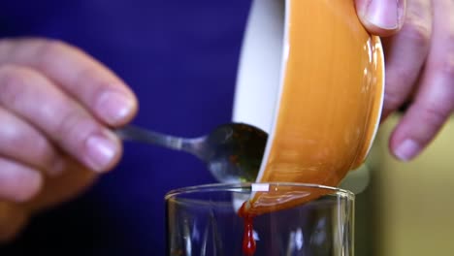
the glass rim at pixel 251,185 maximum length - 7 centimeters
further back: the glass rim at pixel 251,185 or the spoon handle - The spoon handle
